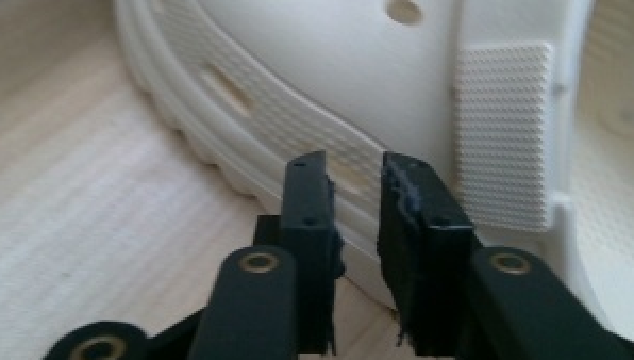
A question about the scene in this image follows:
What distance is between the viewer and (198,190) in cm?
15.0

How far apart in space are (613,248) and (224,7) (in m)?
0.16

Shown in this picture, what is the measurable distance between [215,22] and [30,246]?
83 mm

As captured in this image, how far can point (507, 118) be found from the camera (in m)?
0.11

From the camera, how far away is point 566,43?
9.1 centimetres

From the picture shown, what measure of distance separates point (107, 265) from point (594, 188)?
0.17 m

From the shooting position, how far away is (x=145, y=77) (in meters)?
0.15

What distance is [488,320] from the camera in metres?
0.07

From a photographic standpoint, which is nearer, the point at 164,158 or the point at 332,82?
the point at 332,82

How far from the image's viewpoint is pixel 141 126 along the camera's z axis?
0.499ft

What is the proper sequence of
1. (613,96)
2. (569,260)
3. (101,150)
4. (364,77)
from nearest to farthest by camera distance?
(569,260), (364,77), (101,150), (613,96)

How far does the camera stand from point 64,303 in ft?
0.42

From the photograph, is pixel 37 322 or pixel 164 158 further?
pixel 164 158

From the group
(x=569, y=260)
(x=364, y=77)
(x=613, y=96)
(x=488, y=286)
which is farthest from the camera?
(x=613, y=96)

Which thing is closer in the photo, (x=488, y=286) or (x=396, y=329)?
(x=488, y=286)

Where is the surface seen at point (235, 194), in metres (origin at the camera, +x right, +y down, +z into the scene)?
(-0.027, 0.005, 0.153)

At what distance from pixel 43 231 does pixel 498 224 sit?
12.4cm

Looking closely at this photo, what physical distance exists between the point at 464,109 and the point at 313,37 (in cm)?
4.3

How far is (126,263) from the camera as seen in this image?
0.449 feet

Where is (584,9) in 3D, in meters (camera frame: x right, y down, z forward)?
(0.052, -0.033, 0.090)

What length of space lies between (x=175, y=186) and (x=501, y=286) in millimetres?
110

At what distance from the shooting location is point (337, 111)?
0.367ft

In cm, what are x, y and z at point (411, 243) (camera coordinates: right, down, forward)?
(1.7, 1.1, 8.1)
